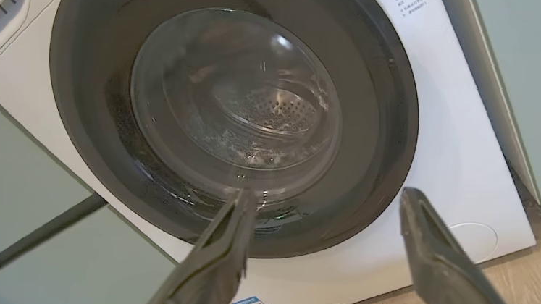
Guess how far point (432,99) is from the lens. 456 mm
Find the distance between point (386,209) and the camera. 520 mm
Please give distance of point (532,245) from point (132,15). 719 mm
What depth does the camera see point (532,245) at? 569 mm
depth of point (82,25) 463 mm
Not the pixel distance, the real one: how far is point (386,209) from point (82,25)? 472 mm
